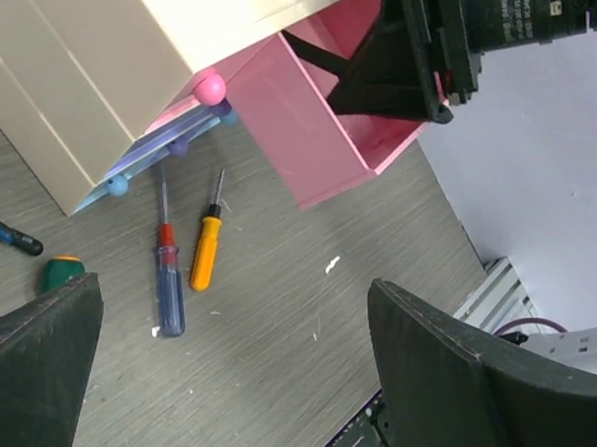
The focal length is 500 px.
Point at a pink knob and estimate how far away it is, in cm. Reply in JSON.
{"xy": [211, 90], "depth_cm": 28.8}
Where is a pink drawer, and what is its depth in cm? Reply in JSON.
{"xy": [323, 153], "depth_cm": 31.7}
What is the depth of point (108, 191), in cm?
42.5
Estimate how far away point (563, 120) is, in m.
0.67
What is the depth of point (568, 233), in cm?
72.1
